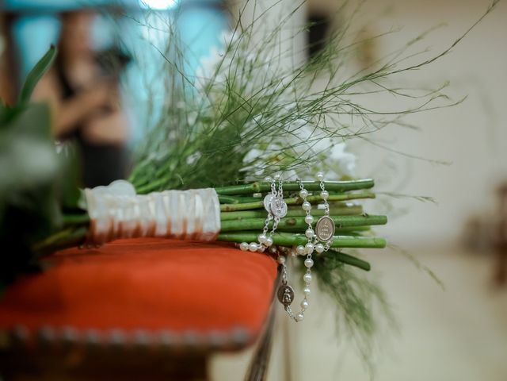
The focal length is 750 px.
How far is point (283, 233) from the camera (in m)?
0.577
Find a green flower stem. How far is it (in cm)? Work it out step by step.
Pixel: (303, 239)
Opposite edges: (219, 236), (385, 244)
Size in pixels = √((385 - 219)² + (244 - 236)²) = 166 px
Physical size ≈ 12.7 cm
Depth = focal length × physical size / size in pixels = 750 × 12.7 / 166 = 57.4 cm
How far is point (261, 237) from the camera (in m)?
0.562
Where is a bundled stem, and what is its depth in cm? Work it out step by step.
Pixel: (301, 222)
Opposite edges: (220, 227), (386, 219)
Size in pixels = √((386 - 220)² + (227 - 219)²) = 166 px
Physical size ≈ 12.7 cm
Depth = focal length × physical size / size in pixels = 750 × 12.7 / 166 = 57.4 cm
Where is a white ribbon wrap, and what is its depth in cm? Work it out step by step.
Pixel: (151, 213)
Opposite edges: (88, 212), (219, 215)
Size in pixels = √((219 - 88)² + (215 - 212)²) = 131 px
Physical size ≈ 9.1 cm
Depth = focal length × physical size / size in pixels = 750 × 9.1 / 131 = 52.1 cm
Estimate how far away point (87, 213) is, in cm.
49.2
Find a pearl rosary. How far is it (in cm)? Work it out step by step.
Pixel: (310, 234)
Opposite edges: (295, 320), (296, 178)
Size in pixels = √((296 - 295)² + (320 - 178)²) = 142 px
Physical size ≈ 10.7 cm
Depth = focal length × physical size / size in pixels = 750 × 10.7 / 142 = 56.5 cm
